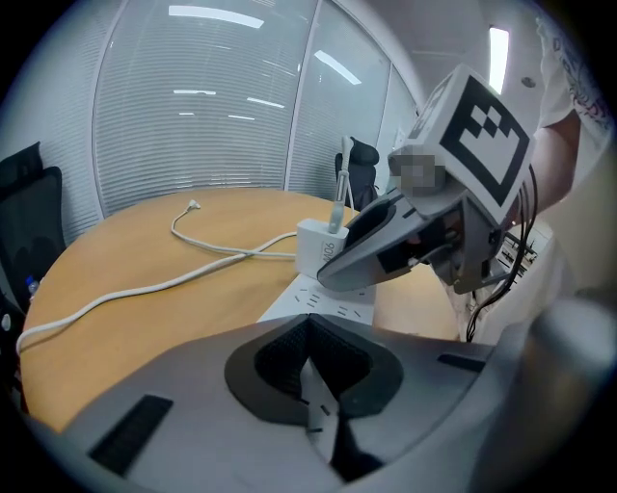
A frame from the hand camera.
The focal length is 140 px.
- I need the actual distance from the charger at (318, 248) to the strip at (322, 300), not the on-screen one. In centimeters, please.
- Roughly 5.2 cm in a straight line.
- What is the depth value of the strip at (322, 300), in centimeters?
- It's 13.7 cm away.
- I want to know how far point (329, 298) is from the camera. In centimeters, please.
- Close to 13.9 cm.
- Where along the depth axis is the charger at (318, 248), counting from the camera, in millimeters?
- That's 144 mm.
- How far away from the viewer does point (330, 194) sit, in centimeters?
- 124.4 cm.
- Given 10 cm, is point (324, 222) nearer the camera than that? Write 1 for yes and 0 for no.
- 0
